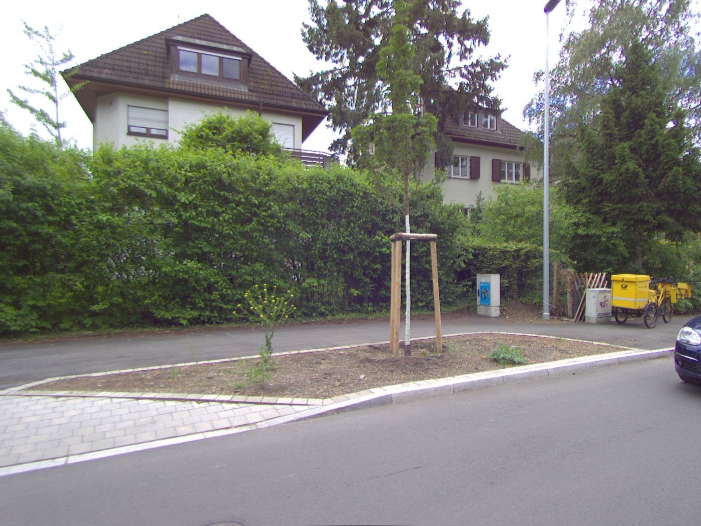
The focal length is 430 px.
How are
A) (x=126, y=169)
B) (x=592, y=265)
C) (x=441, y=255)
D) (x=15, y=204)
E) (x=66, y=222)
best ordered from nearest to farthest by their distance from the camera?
(x=15, y=204) → (x=66, y=222) → (x=126, y=169) → (x=441, y=255) → (x=592, y=265)

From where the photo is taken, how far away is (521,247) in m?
12.2

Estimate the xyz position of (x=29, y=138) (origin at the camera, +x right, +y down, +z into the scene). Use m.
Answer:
(-6.05, -2.26, 8.36)

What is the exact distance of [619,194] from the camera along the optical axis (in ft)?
42.2

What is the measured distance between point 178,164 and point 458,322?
7109 millimetres

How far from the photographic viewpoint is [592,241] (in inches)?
535

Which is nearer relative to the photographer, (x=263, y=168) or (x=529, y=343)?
(x=529, y=343)

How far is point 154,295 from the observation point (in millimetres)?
9001

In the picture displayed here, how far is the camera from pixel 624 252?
13662mm

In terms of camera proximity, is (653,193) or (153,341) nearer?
(153,341)

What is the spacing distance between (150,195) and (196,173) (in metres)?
0.99

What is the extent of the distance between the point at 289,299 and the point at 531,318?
620 cm

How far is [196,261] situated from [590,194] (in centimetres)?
1193

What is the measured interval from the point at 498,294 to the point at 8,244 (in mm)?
11905

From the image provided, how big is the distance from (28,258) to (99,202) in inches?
89.0

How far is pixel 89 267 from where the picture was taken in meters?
8.18

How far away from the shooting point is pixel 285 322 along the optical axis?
32.6 ft

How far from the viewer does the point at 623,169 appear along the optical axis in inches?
472

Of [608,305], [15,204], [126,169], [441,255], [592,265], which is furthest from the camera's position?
[592,265]

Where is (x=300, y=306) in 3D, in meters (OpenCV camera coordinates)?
(-1.22, 1.03, 10.58)

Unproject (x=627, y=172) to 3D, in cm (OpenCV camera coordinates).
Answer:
(791, -247, 1209)

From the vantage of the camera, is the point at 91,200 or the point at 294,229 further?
the point at 294,229

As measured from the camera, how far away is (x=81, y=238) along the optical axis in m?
7.87
